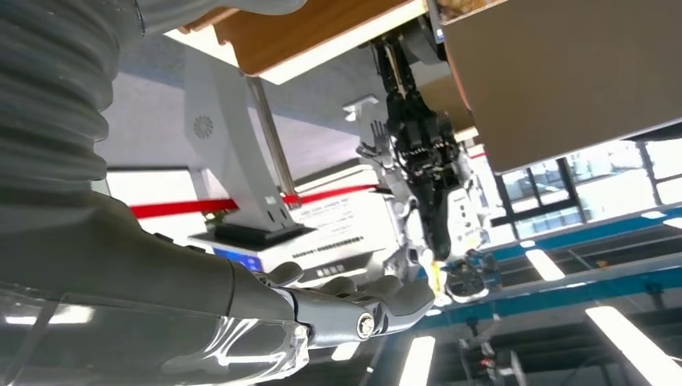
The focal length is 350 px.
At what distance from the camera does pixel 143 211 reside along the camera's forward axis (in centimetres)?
104.0
